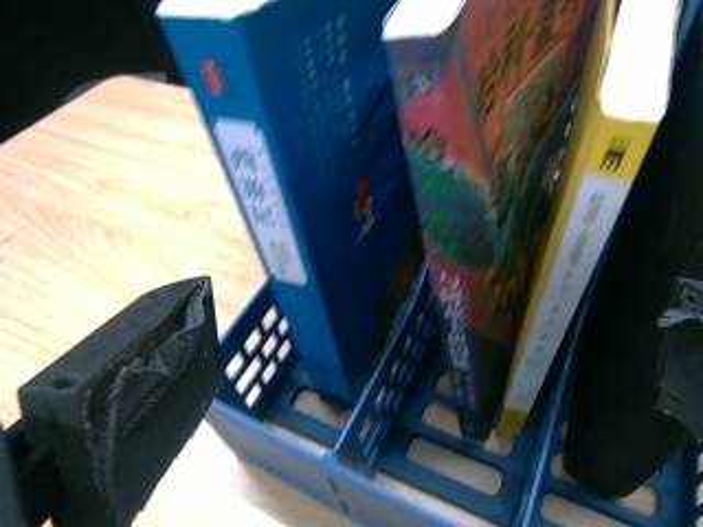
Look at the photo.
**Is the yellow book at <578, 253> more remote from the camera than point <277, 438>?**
No

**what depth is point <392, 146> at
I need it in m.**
0.242 meters

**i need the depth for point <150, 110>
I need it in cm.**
59.8 centimeters

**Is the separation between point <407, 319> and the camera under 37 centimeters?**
Yes

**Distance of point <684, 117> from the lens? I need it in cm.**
16.9 centimeters

